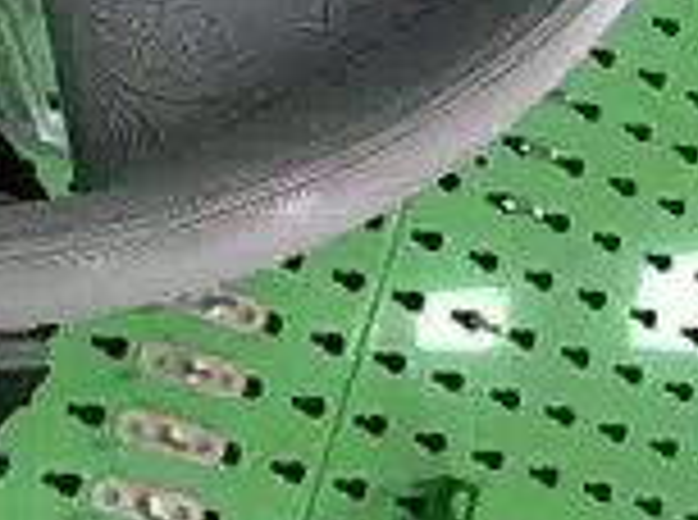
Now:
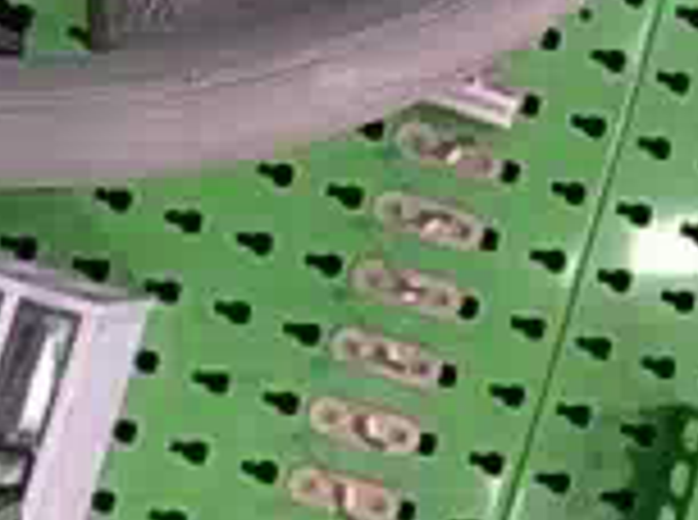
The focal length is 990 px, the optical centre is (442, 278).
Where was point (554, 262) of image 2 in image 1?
[333, 344]
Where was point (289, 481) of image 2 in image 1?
out of view
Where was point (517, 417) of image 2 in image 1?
[298, 491]
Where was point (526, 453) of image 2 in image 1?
out of view
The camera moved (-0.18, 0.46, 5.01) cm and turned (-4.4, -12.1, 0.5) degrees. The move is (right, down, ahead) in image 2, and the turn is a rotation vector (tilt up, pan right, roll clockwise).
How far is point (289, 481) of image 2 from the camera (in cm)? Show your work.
In image 1: out of view, so can't triangulate
Estimated depth ≈ 68.4 cm
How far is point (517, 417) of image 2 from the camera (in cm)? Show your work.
In image 1: (298, 491)
Lens distortion: small
Without the rotation = (298, 491) rotated by (4.4, 12.1, -0.5) degrees = (510, 411)
Shift in x = 510 − 517 = -7 px, too small to triangulate
Estimated depth ≈ 70.2 cm
